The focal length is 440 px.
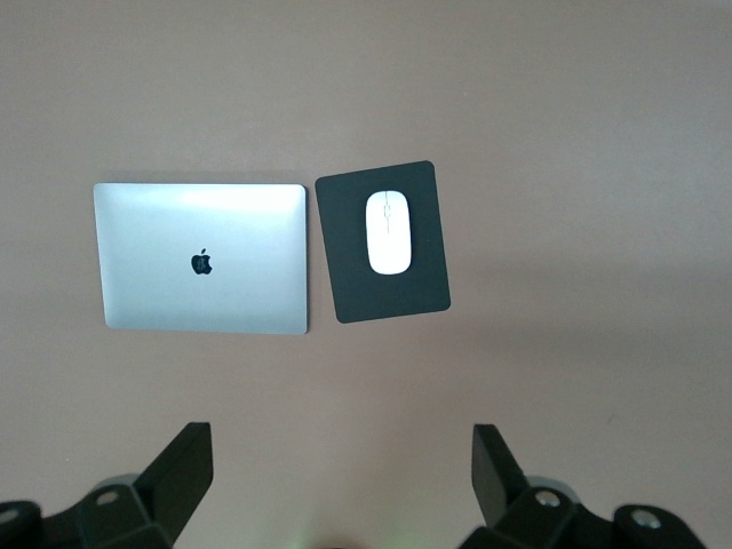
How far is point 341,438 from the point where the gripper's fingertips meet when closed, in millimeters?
538

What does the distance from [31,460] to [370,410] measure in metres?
0.553

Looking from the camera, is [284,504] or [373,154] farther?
[284,504]

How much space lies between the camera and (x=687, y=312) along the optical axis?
0.612 metres

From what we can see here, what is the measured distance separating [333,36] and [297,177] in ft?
0.621

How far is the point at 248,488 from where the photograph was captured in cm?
69.3

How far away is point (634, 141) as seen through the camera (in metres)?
0.579

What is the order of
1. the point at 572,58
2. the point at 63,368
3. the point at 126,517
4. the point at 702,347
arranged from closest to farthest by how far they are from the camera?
the point at 126,517 → the point at 572,58 → the point at 702,347 → the point at 63,368

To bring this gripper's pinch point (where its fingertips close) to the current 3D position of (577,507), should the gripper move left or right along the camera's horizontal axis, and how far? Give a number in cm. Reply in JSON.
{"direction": "right", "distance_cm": 5.9}

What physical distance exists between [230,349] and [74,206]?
303 millimetres

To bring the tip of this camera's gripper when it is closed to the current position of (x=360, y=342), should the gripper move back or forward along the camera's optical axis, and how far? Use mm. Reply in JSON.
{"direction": "forward", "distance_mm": 480}

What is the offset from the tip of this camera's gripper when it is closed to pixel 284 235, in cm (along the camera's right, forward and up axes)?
(-10.8, 45.0, 12.4)

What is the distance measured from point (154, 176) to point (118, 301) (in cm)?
19.2

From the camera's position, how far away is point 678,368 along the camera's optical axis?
625mm

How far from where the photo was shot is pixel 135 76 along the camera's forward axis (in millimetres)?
598

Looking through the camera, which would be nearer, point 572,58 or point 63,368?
point 572,58

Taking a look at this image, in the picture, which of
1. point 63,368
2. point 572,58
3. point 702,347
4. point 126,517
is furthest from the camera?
point 63,368

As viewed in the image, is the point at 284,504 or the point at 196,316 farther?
the point at 284,504

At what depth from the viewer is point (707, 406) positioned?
0.632m

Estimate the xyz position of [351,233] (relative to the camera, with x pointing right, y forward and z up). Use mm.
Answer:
(-25, 618, 63)

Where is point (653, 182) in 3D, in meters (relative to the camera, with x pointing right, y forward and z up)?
(0.379, 0.586, 0.129)

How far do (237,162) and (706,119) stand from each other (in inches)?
24.50

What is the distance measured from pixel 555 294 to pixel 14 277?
0.791 meters

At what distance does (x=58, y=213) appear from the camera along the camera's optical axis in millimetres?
635

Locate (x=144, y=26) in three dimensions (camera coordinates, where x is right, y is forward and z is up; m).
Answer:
(-0.301, 0.588, 0.338)

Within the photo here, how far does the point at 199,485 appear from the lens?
0.460 ft

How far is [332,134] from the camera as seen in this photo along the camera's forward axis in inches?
23.54
